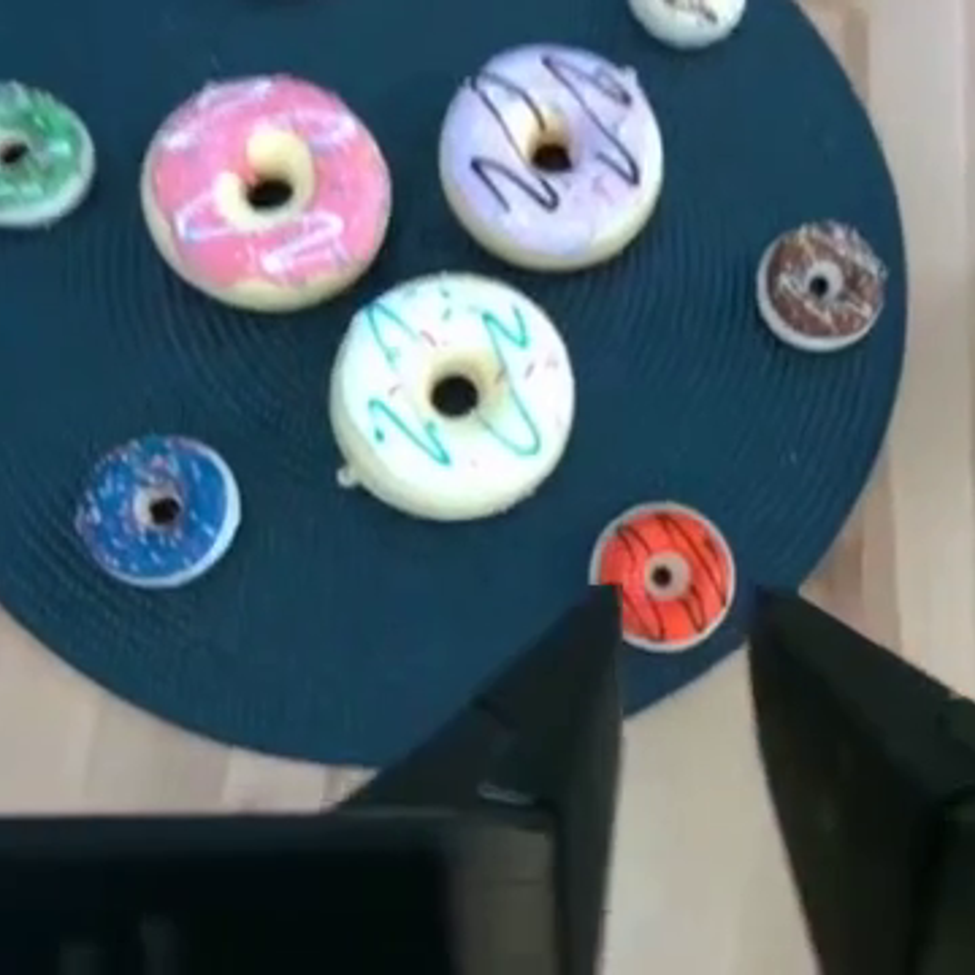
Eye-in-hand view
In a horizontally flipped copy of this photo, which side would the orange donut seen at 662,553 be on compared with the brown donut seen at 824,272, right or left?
right

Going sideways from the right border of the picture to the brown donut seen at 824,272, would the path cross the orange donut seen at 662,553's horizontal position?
no

